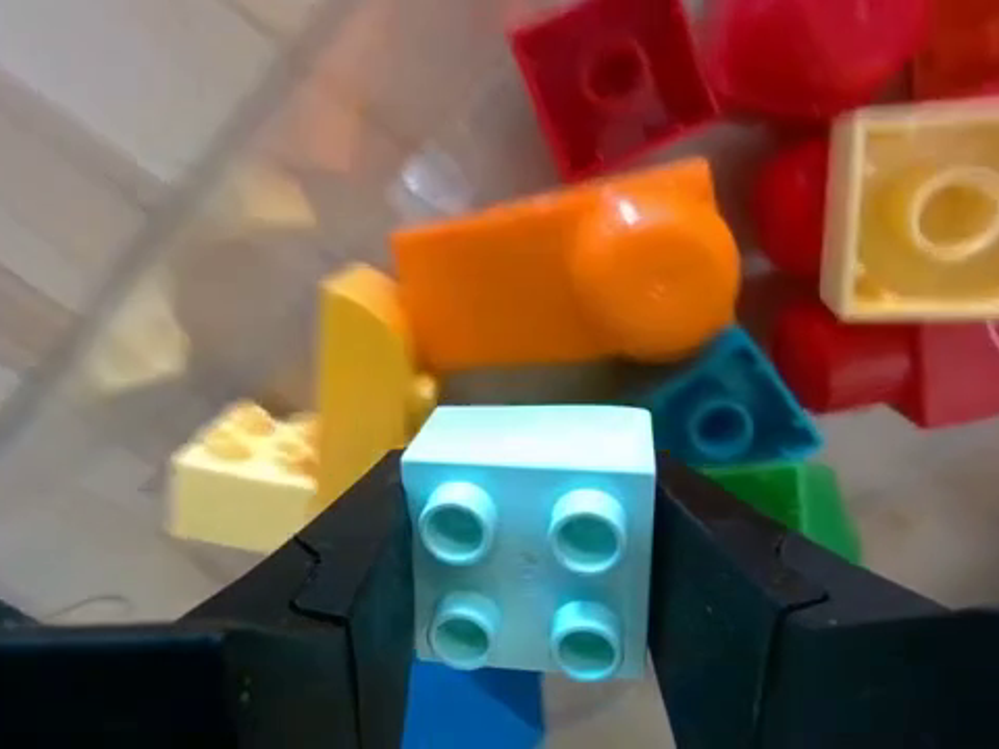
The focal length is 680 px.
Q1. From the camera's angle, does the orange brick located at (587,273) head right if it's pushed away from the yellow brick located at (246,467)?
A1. Yes.

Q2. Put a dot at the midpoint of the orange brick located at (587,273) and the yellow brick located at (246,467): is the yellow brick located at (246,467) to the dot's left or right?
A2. Left.

